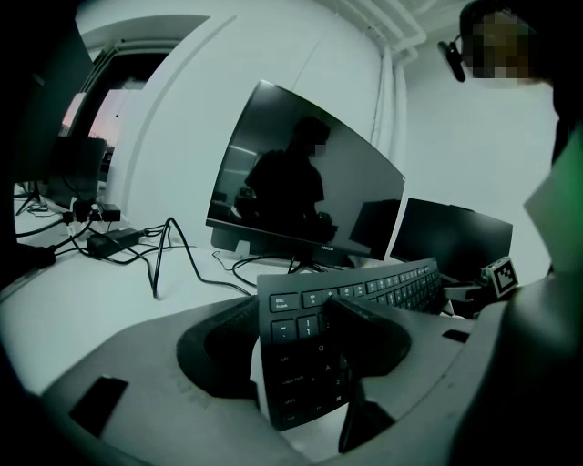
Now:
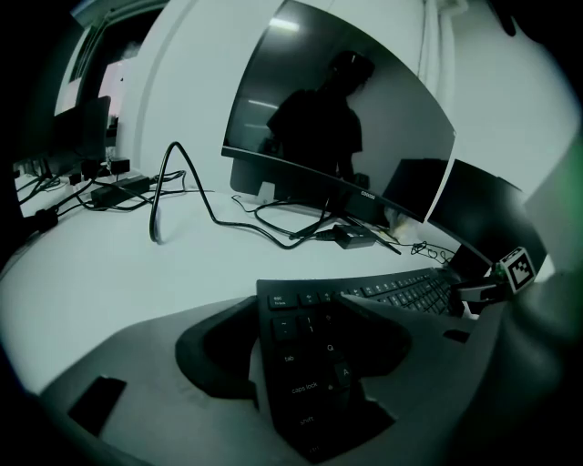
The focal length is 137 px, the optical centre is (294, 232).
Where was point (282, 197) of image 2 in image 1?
[257, 251]
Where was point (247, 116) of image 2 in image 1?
[226, 194]
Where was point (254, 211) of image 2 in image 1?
[233, 269]
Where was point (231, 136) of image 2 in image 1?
[214, 210]
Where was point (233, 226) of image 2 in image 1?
[216, 284]
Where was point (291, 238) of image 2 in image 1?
hidden
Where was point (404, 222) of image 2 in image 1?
[366, 262]
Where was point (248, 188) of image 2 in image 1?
[226, 246]
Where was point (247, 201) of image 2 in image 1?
[226, 257]
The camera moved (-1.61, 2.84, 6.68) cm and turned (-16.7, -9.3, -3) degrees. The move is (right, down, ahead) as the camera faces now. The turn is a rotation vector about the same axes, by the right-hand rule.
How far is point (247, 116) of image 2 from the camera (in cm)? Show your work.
In image 1: (226, 194)
Lens distortion: too large to triangulate
Estimated depth ~ 17.2 cm
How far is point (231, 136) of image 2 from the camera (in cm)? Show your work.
In image 1: (214, 210)
Lens distortion: too large to triangulate
Estimated depth ~ 18.2 cm
